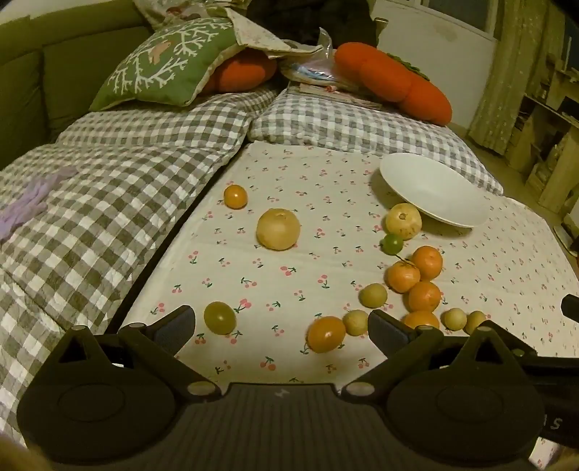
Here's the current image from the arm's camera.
- Of the cherry-print cloth seen at column 289, row 275 and the green patterned cushion seen at column 170, row 64, which one is farther from the camera?
= green patterned cushion
- So how far away from us is the white plate seen at column 434, row 188 in this picture? Report lengths in centimeters. Number only.
= 43.4
- Which one is deeper in the image, the pale round fruit seen at column 403, row 221 or pixel column 248, row 37?
= pixel column 248, row 37
- Distance of the pale round fruit seen at column 403, row 221 relative to the green lime seen at column 392, row 244? Report lengths in centimeters. Number only.
= 3.8
- As seen in the photo, which lies farther from the camera: pixel column 217, row 145 or the green lime seen at column 392, row 244?
= pixel column 217, row 145
- How far back from the lens is the green fruit seen at column 219, row 318? Report lengths in centimeters. Number only.
= 23.3
- What depth would a depth sensor at the camera report for the large yellow fruit seen at column 278, row 229? Report lengths in centimeters. Number only.
= 30.1
